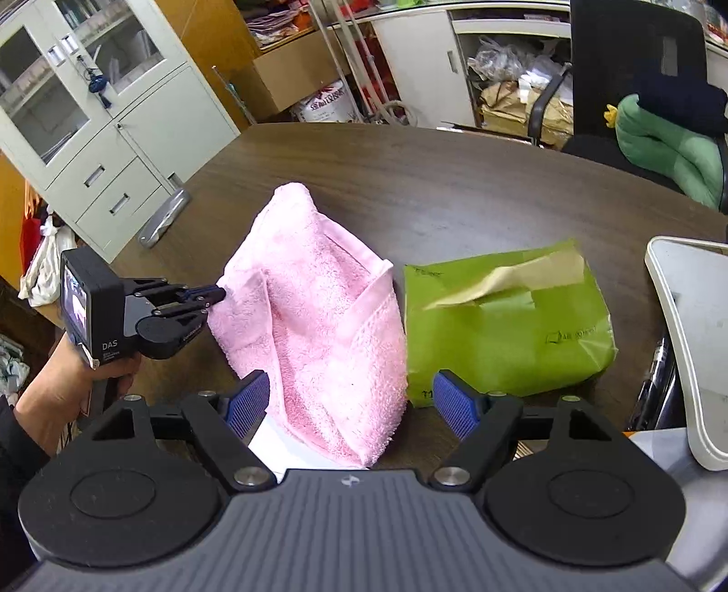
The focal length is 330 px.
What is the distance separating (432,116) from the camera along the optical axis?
4.698 ft

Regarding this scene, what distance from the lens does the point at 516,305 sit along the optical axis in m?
0.188

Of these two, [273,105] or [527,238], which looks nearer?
[527,238]

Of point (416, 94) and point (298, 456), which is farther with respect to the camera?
point (416, 94)

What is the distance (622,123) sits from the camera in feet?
1.941

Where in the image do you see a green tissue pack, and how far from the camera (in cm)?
(505,323), 18.8 cm

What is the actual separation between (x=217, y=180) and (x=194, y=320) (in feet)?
1.415

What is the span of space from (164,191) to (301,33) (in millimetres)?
1236

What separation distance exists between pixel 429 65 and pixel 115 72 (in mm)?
1327

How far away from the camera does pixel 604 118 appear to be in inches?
27.05

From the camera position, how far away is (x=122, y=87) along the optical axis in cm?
90.4

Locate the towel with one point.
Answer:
(318,319)

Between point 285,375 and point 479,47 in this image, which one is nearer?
point 285,375

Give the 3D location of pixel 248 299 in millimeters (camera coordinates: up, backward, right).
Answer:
(0, -321, -103)

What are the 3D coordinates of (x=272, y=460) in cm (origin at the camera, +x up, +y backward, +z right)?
(-12.8, -24.5, -6.6)

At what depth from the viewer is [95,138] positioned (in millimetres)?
895

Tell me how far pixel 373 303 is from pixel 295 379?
0.294 feet

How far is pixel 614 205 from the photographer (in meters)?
0.262

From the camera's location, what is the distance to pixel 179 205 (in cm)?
59.3

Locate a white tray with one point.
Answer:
(691,336)
